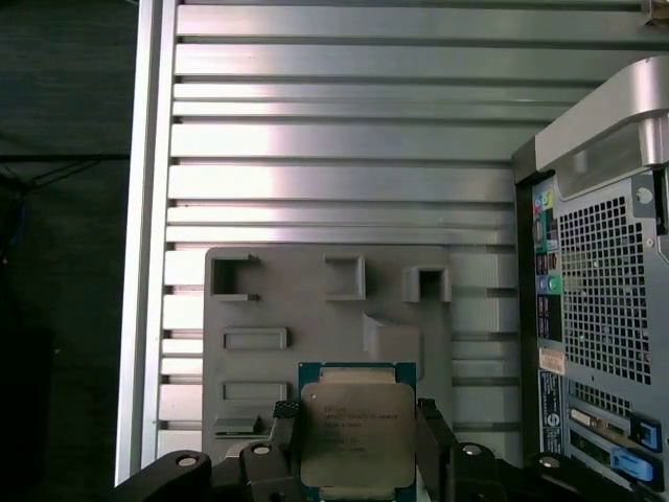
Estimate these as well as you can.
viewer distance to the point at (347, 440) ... 6.0 inches
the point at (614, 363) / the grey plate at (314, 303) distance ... 8.8 inches
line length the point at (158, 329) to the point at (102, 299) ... 38.5 inches
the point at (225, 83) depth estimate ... 15.4 inches
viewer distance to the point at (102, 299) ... 47.4 inches
